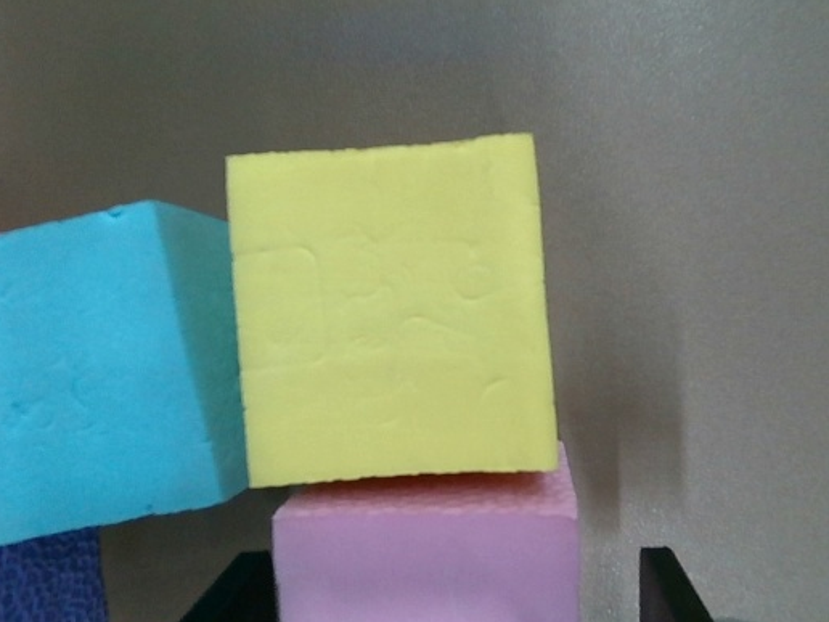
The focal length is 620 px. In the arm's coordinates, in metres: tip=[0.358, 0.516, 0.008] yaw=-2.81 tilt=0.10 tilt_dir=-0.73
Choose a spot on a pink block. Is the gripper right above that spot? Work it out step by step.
Pink block: at (426, 601)
Going straight down, the gripper lands at: (457, 556)
Gap right in the picture ~ -0.001 m
Gap up in the picture ~ 0.011 m (measured parallel to the ground, though from here the point appears below the landing spot)
Picture right, in the arm's axes = (cos(yaw), sin(yaw)) = (cos(-2.81), sin(-2.81)) = (-0.946, -0.326)
Picture up, in the arm's axes = (-sin(yaw), cos(yaw)) = (0.326, -0.946)
Move = gap right * picture right + gap up * picture up = -0.001 * (-0.946, -0.326) + 0.011 * (0.326, -0.946) = (0.005, -0.010) m
Goal = tip + move = (0.358, 0.516) + (0.005, -0.010) = (0.363, 0.506) m
Distance to move = sqrt(0.005**2 + (-0.010)**2) = 0.011 m
Lined up (within 0.02 m)? 0.011 < 0.02, so yes
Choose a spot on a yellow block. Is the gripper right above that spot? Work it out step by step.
Yellow block: at (392, 312)
Going straight down, the gripper lands at: (457, 556)
Gap right in the picture ~ -0.006 m
Gap up in the picture ~ 0.065 m
Picture right, in the arm's axes = (cos(yaw), sin(yaw)) = (cos(-2.81), sin(-2.81)) = (-0.946, -0.326)
Picture up, in the arm's axes = (-sin(yaw), cos(yaw)) = (0.326, -0.946)
Move = gap right * picture right + gap up * picture up = -0.006 * (-0.946, -0.326) + 0.065 * (0.326, -0.946) = (0.027, -0.060) m
Goal = tip + move = (0.358, 0.516) + (0.027, -0.060) = (0.385, 0.456) m
Distance to move = sqrt(0.027**2 + (-0.060)**2) = 0.066 m
Lined up (within 0.02 m)? 0.066 >= 0.02, so no
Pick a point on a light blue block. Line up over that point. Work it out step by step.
Light blue block: at (102, 370)
Going straight down, the gripper lands at: (457, 556)
Gap right in the picture ~ -0.064 m
Gap up in the picture ~ 0.054 m
Picture right, in the arm's axes = (cos(yaw), sin(yaw)) = (cos(-2.81), sin(-2.81)) = (-0.946, -0.326)
Picture up, in the arm's axes = (-sin(yaw), cos(yaw)) = (0.326, -0.946)
Move = gap right * picture right + gap up * picture up = -0.064 * (-0.946, -0.326) + 0.054 * (0.326, -0.946) = (0.078, -0.030) m
Goal = tip + move = (0.358, 0.516) + (0.078, -0.030) = (0.436, 0.486) m
Distance to move = sqrt(0.078**2 + (-0.030)**2) = 0.084 m
Lined up to begin with (within 0.02 m)? 0.084 >= 0.02, so no
